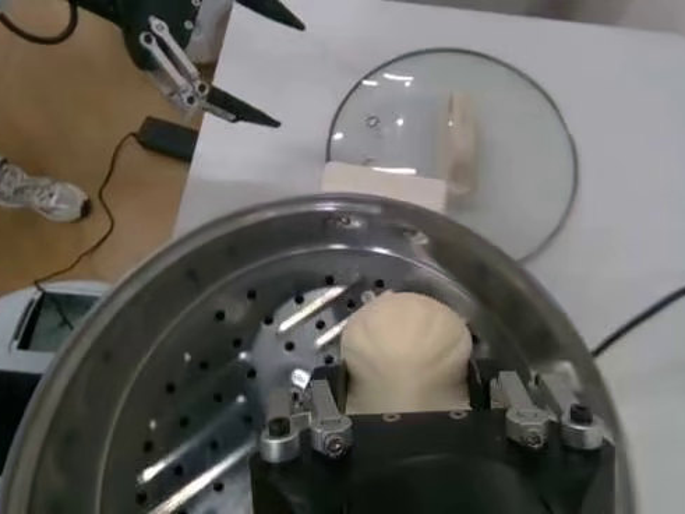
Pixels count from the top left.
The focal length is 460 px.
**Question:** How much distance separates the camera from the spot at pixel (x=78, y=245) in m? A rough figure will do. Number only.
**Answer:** 1.34

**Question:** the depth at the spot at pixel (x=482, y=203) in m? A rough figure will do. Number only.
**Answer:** 0.48

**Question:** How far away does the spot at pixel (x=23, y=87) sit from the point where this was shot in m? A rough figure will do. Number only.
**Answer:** 1.55

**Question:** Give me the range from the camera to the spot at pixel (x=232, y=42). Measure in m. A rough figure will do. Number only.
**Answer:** 0.58

